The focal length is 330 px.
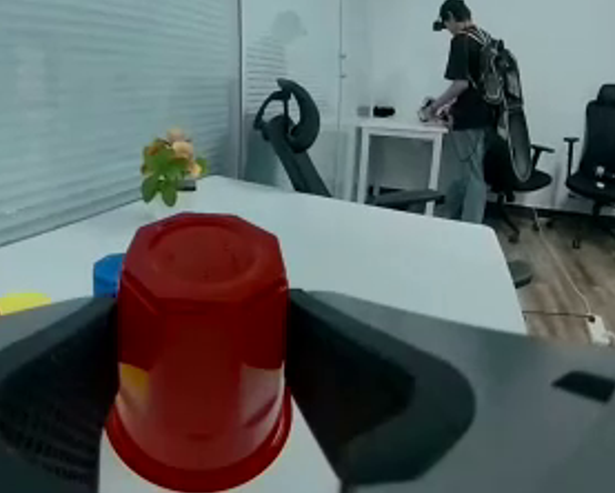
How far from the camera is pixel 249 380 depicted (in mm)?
91

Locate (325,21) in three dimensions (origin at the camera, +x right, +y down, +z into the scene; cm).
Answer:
(13.4, -95.9, 127.3)

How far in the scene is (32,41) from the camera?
0.281 meters

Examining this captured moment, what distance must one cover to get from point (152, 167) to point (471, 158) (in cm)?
224.0

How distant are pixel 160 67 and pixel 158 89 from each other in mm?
45

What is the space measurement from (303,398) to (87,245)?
0.394 m

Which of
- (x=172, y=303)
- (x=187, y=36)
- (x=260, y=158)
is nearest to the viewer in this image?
(x=172, y=303)

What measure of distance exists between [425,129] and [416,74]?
2.497ft

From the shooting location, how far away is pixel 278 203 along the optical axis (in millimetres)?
619

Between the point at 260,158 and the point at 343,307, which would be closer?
the point at 343,307

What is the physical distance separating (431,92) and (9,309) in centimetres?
298.6

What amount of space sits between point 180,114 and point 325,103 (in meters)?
0.972

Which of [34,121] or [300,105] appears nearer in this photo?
[34,121]

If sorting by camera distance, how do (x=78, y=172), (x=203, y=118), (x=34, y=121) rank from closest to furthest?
1. (x=34, y=121)
2. (x=78, y=172)
3. (x=203, y=118)

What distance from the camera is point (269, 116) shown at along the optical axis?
0.905 metres

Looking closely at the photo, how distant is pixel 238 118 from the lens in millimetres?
804

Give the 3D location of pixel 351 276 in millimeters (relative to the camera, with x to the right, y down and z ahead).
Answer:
(52, 35, 420)

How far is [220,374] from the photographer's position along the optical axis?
0.085 metres

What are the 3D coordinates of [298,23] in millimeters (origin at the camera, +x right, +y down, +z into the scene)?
(11, -769, 1018)

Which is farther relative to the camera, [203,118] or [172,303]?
[203,118]

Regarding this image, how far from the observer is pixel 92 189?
18.49 inches

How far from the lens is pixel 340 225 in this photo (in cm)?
55.8

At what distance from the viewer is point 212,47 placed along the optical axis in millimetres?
642
